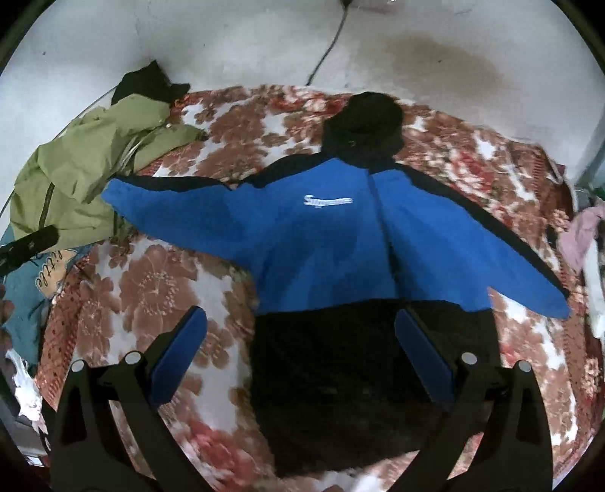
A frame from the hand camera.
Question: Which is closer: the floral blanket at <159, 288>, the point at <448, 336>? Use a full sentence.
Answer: Looking at the floral blanket at <159, 288> and the point at <448, 336>, what sits nearer the lens is the point at <448, 336>.

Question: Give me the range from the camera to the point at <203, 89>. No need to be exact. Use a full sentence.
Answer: The point at <203, 89> is at a depth of 81 centimeters.

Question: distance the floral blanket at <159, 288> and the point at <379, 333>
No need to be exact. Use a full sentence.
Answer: Measured in 3D, the distance from the floral blanket at <159, 288> to the point at <379, 333> is 42 centimeters.

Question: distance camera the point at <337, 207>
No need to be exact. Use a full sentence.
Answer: In camera coordinates, the point at <337, 207> has a depth of 48 centimeters.

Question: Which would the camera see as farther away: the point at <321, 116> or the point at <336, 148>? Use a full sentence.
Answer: Of the pair the point at <321, 116> and the point at <336, 148>, the one farther out is the point at <321, 116>.

